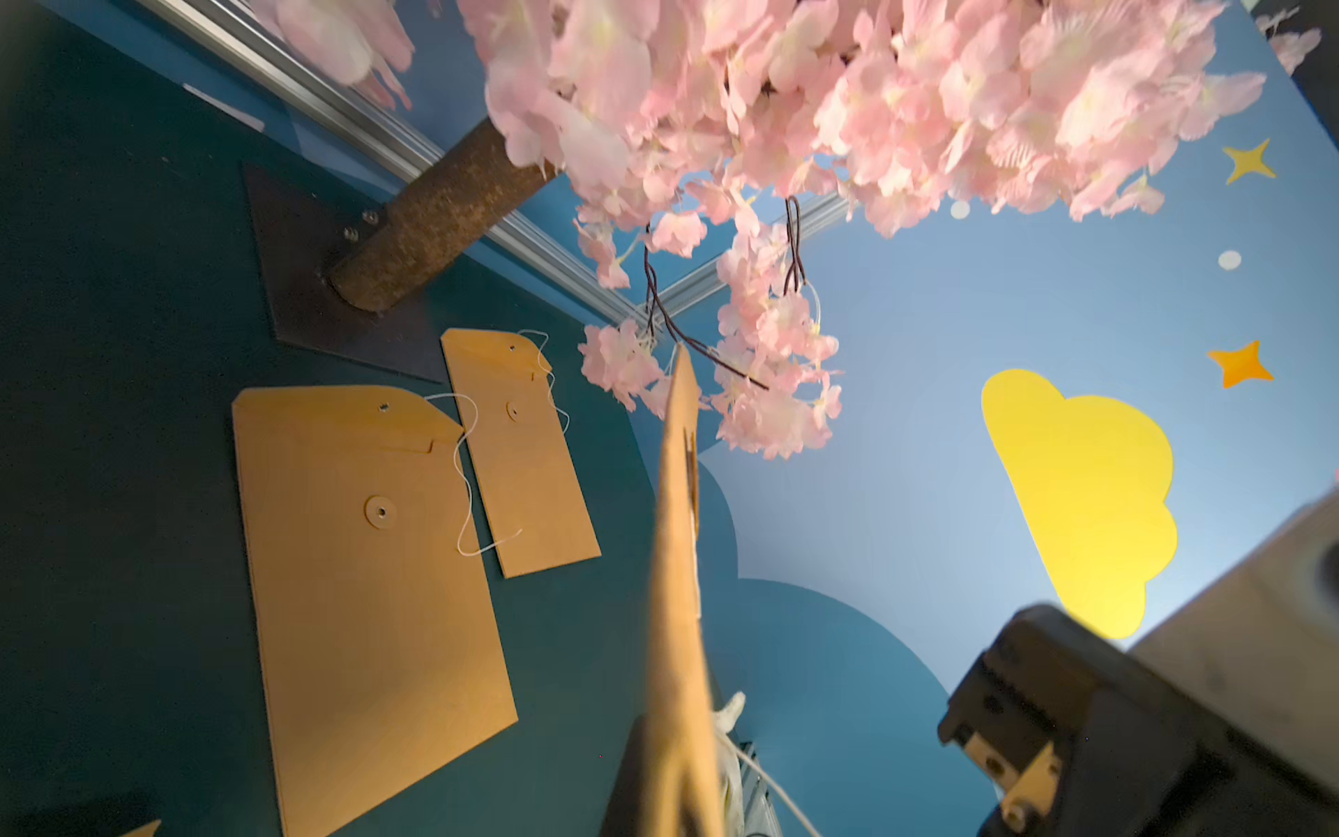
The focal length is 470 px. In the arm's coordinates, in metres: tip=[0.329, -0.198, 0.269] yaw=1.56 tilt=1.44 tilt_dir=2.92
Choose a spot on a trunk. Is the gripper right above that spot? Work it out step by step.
Trunk: pixel (435, 217)
Spot straight below the gripper: below the image
Error right in the image ≈ -0.084 m
Error up in the image ≈ 0.313 m
Image right, in the arm's axes = (cos(yaw), sin(yaw)) = (cos(1.56), sin(1.56)) = (0.011, 1.000)
Image up, in the arm's axes = (-sin(yaw), cos(yaw)) = (-1.000, 0.011)
Move = error right · image right + error up · image up = -0.084 · (0.011, 1.000) + 0.313 · (-1.000, 0.011) = (-0.314, -0.081) m
New position = tip + move = (0.329, -0.198) + (-0.314, -0.081) = (0.015, -0.279) m
Length of the move = √((-0.314)² + (-0.081)²) = 0.324 m
Lined up (within 0.02 m)? 0.324 ≥ 0.02, so no
